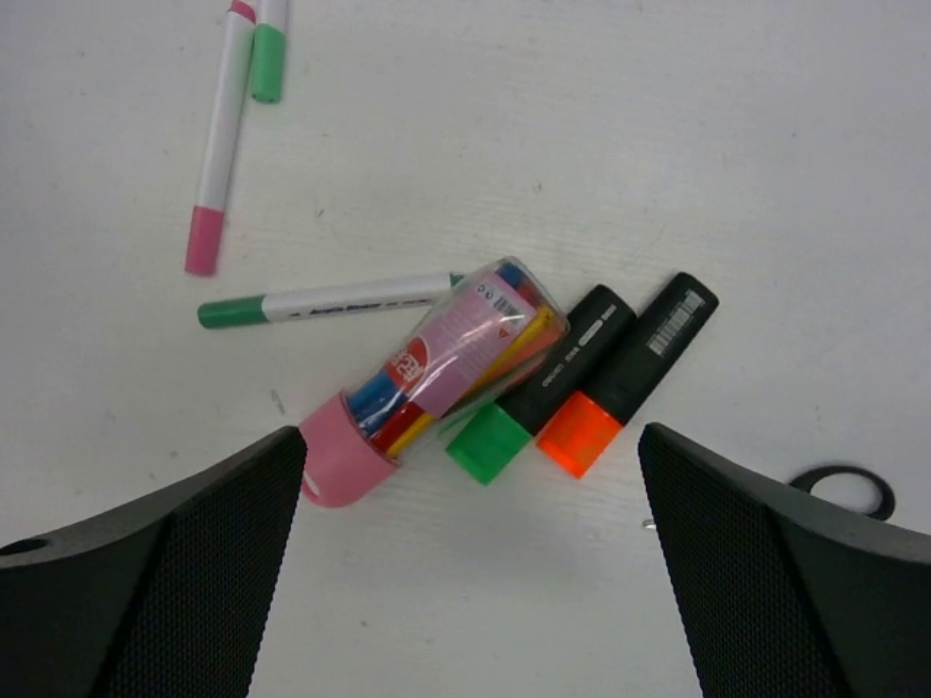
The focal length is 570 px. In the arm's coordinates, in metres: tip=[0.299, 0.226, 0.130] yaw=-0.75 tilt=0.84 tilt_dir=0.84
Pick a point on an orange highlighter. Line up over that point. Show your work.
Orange highlighter: pixel (618, 386)
Spot straight below the gripper: (478, 395)
Offset right in the image ≈ 0.062 m
Offset up in the image ≈ 0.002 m
Image right, in the arm's axes = (cos(yaw), sin(yaw)) = (cos(-0.75), sin(-0.75)) = (0.732, -0.682)
Image up, in the arm's axes = (-sin(yaw), cos(yaw)) = (0.682, 0.732)
Move = offset right · image right + offset up · image up = 0.062 · (0.732, -0.682) + 0.002 · (0.682, 0.732) = (0.047, -0.041) m
New position = tip + move = (0.299, 0.226) + (0.047, -0.041) = (0.346, 0.185) m
Distance to move = √(0.047² + (-0.041)²) = 0.062 m
Lined up before moving (within 0.02 m)? 0.062 ≥ 0.02, so no
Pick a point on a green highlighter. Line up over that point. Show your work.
Green highlighter: pixel (505, 425)
Spot straight below the gripper: (478, 395)
Offset right in the image ≈ 0.013 m
Offset up in the image ≈ -0.015 m
Image right, in the arm's axes = (cos(yaw), sin(yaw)) = (cos(-0.75), sin(-0.75)) = (0.732, -0.682)
Image up, in the arm's axes = (-sin(yaw), cos(yaw)) = (0.682, 0.732)
Move = offset right · image right + offset up · image up = 0.013 · (0.732, -0.682) + (-0.015) · (0.682, 0.732) = (-0.001, -0.020) m
New position = tip + move = (0.299, 0.226) + (-0.001, -0.020) = (0.298, 0.206) m
Distance to move = √((-0.001)² + (-0.020)²) = 0.02002 m
Lined up before moving (within 0.02 m)? 0.02002 ≥ 0.02, so no
